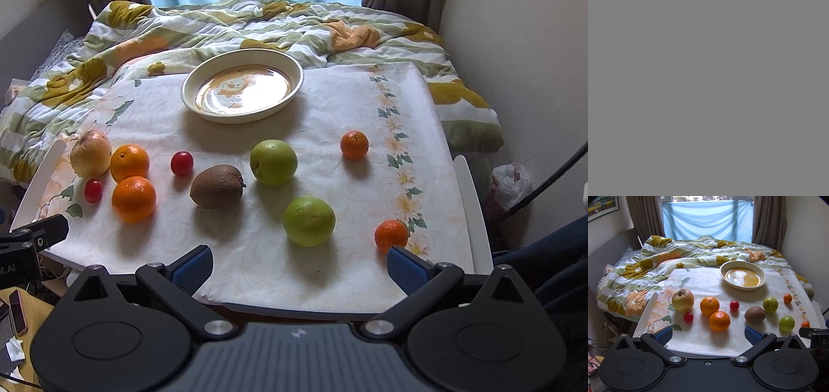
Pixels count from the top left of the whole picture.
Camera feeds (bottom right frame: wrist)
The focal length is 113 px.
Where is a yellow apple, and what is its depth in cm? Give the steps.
Pixel: (682, 300)
Edges: (682, 288), (682, 312)
Apparent size = 312 - 288 = 24 px
True size ~ 7.2 cm
Distance = focal length * true size / apparent size = 113 * 7.2 / 24 = 33.9 cm
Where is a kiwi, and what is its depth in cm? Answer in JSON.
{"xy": [755, 314], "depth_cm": 29.6}
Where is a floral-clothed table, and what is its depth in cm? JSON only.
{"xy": [702, 340], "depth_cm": 28.9}
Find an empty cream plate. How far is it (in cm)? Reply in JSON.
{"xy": [742, 274], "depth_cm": 46.9}
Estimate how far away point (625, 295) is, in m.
0.706
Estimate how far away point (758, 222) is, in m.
1.119
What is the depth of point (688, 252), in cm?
98.8
